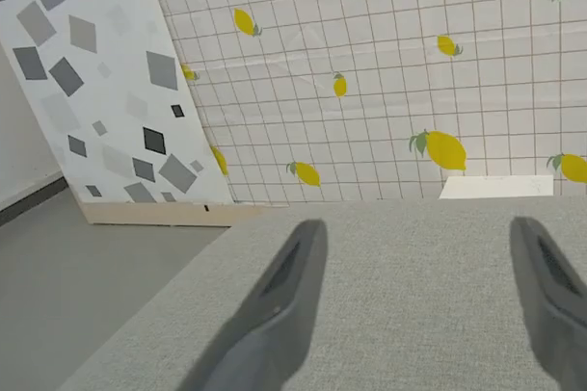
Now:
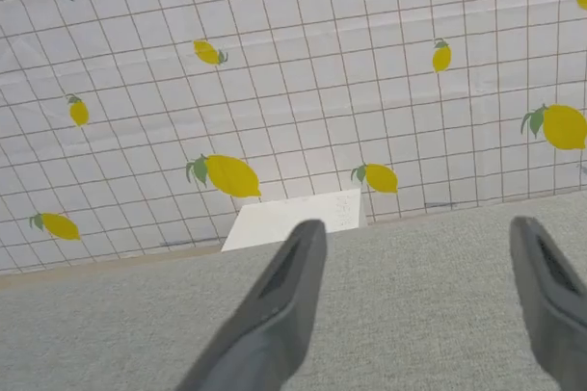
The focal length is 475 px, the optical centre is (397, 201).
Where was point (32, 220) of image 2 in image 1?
[288, 166]
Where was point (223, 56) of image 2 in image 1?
[458, 49]
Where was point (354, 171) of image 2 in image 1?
[550, 159]
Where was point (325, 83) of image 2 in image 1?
[540, 78]
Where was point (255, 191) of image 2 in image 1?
[461, 165]
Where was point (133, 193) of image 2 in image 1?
[365, 154]
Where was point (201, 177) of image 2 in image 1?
[421, 149]
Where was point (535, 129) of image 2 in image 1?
out of view
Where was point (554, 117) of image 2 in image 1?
out of view
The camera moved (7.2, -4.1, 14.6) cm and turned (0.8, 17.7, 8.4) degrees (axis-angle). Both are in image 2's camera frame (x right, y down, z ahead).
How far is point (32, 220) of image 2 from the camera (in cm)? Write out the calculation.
In image 1: (288, 166)
Lens distortion: too large to triangulate
Depth by eye ≈ 87.8 cm
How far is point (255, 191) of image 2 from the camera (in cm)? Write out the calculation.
In image 1: (461, 165)
Lens distortion: small
With the camera's turn undone = (461, 165) rotated by (-0.8, -17.7, -8.4) degrees = (308, 173)
Parallax in x = 308 - 255 = 53 px
Pixels from centre = 308 - 397 = -89 px
Depth = (focal length * move right - pixels from centre * move ahead) / parallax = (475 * 7.2 - (-89) * 14.6) / 53 = (3420 - (-1299.4)) / 53 = 4719.4 / 53 = 89.0 cm
